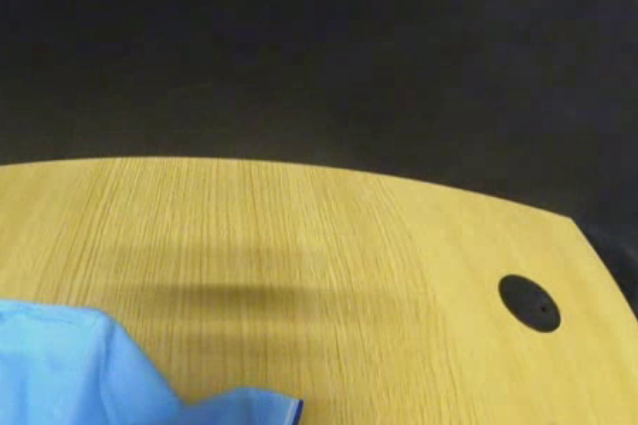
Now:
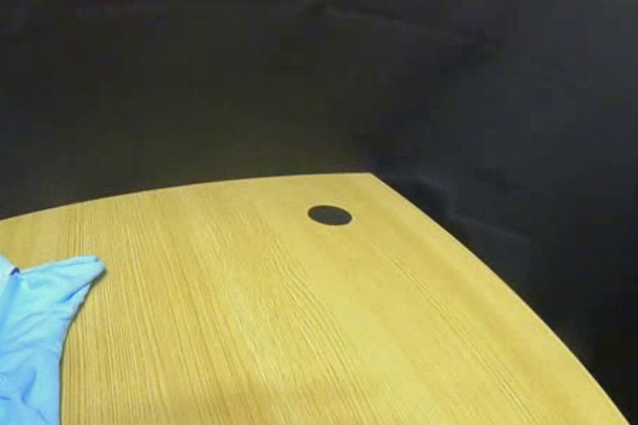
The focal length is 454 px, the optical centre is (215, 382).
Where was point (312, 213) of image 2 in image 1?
[505, 291]
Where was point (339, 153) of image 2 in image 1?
[546, 181]
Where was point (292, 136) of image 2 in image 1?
[504, 137]
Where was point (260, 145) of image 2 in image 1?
[450, 133]
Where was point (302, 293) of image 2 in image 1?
out of view
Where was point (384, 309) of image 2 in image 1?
out of view
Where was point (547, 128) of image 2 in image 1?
out of view
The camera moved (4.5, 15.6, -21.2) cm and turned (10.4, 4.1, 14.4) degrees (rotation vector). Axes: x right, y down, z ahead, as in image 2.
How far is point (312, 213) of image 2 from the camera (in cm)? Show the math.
In image 1: (505, 291)
Lens distortion: too large to triangulate
Depth by eye: about 49.7 cm
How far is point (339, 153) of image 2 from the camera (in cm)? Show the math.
In image 1: (546, 181)
Lens distortion: too large to triangulate
Depth by eye: about 54.5 cm
